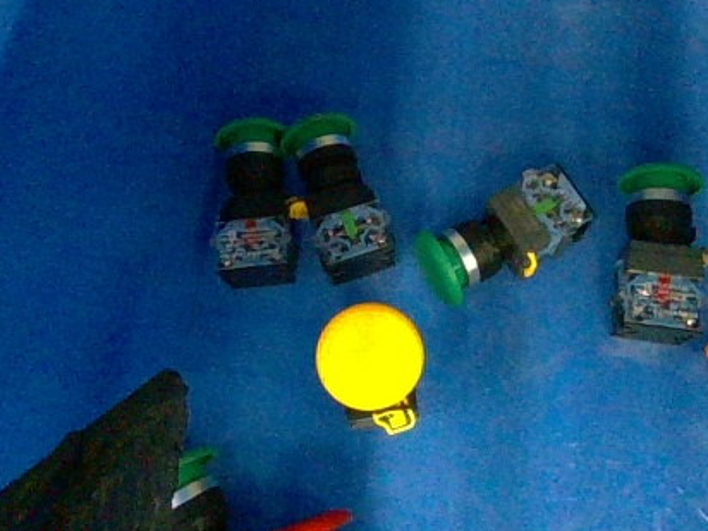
Find the distance between the spot at <621, 134> and the camera. Answer: approximately 35.4 centimeters
Under 90 centimeters from the camera, the spot at <375, 40>? Write 1 for yes and 0 for no. Answer: 1
Which sits in front relative to the camera, the spot at <542, 31> or the spot at <353, 260>? Answer: the spot at <353, 260>
I'd like to know the distance between the spot at <586, 40> and the spot at <375, 40>. Answer: approximately 12.1 centimeters
So how far away from us is the spot at <378, 172> in this picture? Answer: approximately 35.6 centimeters
